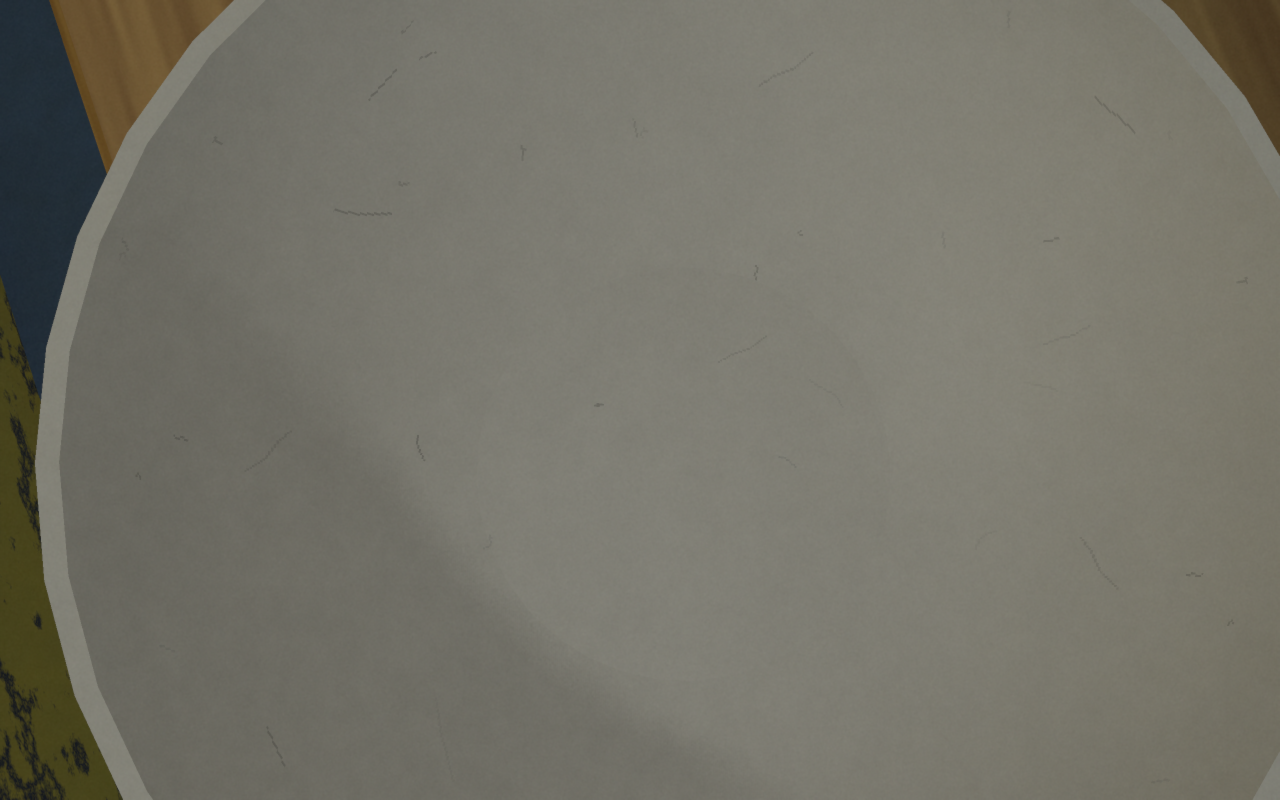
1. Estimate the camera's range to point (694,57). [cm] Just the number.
23.2
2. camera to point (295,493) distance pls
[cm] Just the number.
22.5
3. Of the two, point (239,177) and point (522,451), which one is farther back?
point (522,451)
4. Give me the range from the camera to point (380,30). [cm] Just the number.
21.2
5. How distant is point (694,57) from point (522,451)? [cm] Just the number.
6.9
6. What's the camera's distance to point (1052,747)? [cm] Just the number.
21.6
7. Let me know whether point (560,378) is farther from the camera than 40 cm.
nope
